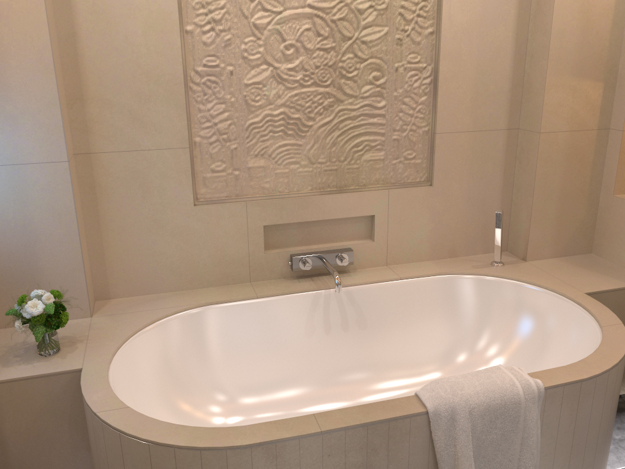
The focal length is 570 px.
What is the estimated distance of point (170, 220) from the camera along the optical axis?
2290 mm

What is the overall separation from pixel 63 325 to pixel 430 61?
5.83ft

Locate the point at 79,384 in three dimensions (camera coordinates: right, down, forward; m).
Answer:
(-0.75, 0.48, 1.83)

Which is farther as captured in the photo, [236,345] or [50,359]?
[236,345]

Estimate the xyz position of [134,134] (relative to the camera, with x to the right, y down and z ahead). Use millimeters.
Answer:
(-678, -382, 2155)

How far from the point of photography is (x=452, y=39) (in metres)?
2.40

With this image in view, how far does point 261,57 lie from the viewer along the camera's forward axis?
2.23 metres

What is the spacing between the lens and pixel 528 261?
2.66 m

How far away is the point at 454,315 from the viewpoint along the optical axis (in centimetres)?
254

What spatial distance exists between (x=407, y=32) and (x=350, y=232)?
89 centimetres

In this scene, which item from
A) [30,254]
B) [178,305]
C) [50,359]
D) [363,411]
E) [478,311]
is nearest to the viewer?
[363,411]

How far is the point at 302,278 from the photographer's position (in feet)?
8.23

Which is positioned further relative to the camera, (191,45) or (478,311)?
(478,311)

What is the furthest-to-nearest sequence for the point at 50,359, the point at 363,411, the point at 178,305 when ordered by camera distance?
1. the point at 178,305
2. the point at 50,359
3. the point at 363,411

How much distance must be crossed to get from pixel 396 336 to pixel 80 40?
1.70 m

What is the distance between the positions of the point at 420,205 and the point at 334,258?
18.6 inches

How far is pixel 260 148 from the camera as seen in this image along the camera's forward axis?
7.65ft

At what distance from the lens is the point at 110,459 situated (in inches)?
62.7

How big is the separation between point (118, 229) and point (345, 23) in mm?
1222

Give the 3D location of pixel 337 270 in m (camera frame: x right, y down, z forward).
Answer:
(0.11, 0.16, 2.57)

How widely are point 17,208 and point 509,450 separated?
1.79m

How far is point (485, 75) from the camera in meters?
2.49

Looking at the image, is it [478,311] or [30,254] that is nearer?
[30,254]
